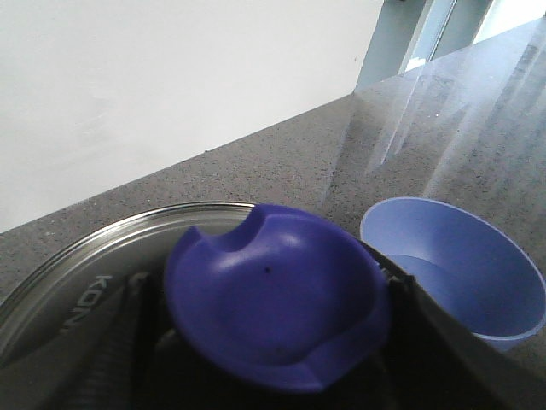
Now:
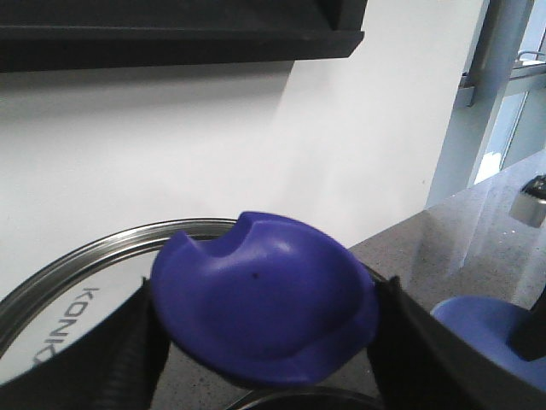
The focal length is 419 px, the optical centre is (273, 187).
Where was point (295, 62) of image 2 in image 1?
out of view
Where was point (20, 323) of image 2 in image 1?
moved
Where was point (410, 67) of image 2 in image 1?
out of view
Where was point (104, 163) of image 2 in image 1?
out of view
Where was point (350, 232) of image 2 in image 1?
[277, 106]
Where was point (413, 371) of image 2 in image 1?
on the gripper
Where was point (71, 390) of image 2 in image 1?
on the gripper
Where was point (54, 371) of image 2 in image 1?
on the gripper
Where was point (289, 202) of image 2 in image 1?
[208, 55]
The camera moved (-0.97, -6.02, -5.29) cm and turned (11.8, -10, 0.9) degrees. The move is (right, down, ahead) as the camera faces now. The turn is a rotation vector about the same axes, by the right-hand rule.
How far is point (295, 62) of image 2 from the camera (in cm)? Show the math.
Same point in image 1: out of view, so can't triangulate
Depth ≈ 42.1 cm
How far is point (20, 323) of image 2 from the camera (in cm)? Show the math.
Same point in image 1: it moved, so can't triangulate
Depth ≈ 14.8 cm
